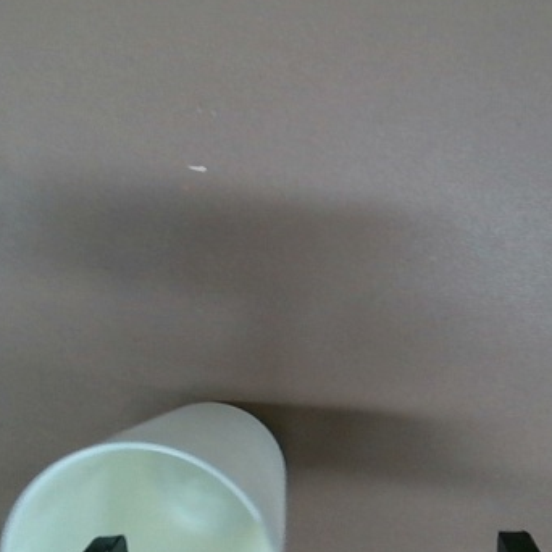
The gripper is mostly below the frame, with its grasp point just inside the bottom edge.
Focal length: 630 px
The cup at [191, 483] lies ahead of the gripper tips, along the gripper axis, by 7.7 centimeters.
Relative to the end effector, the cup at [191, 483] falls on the left.
